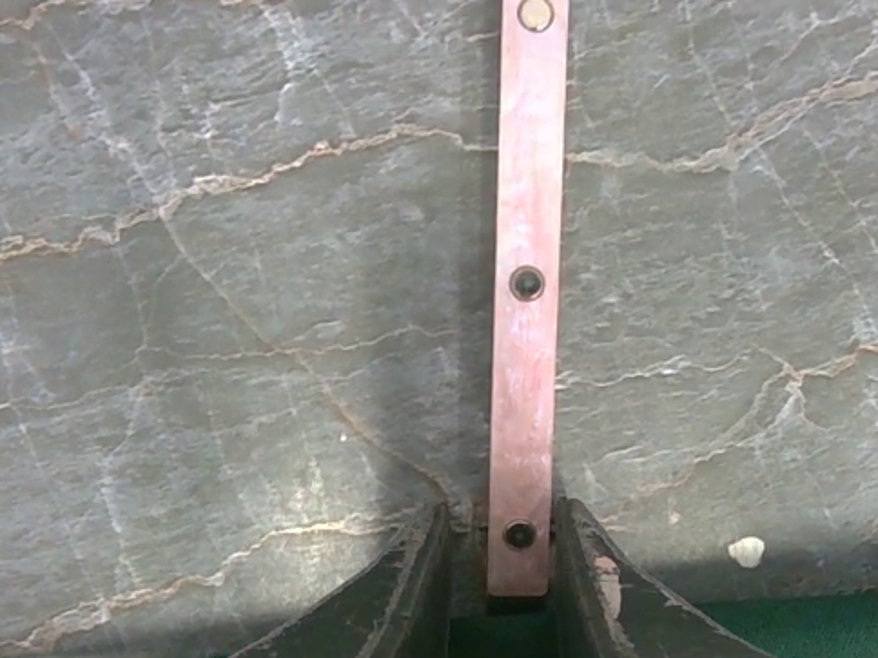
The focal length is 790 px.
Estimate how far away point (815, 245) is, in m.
0.151
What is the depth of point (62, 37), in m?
0.139
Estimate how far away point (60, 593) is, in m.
0.150
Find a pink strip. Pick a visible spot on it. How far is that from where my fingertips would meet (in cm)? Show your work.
Where the fingertips would meet: at (501, 520), depth ≈ 14.9 cm
Pink strip: at (534, 51), depth ≈ 14.2 cm
Ahead = object depth - fingertip depth = 14.2 - 14.9 = -0.7 cm
Right of the fingertips ≈ 0.6 cm
Down from the fingertips ≈ -8.6 cm
Straight-line distance = sqrt(ahead^2 + right^2 + down^2) = sqrt((-0.7)^2 + 0.6^2 + (-8.6)^2) = 8.6 cm
